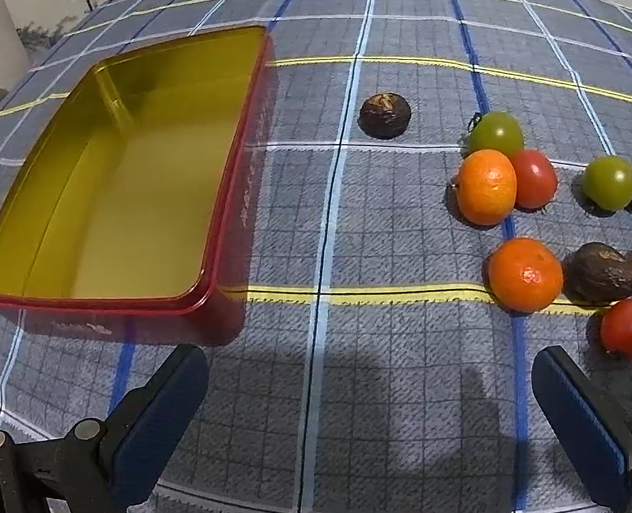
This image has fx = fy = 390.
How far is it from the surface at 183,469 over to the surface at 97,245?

156 mm

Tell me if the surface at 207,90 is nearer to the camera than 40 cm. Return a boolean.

true

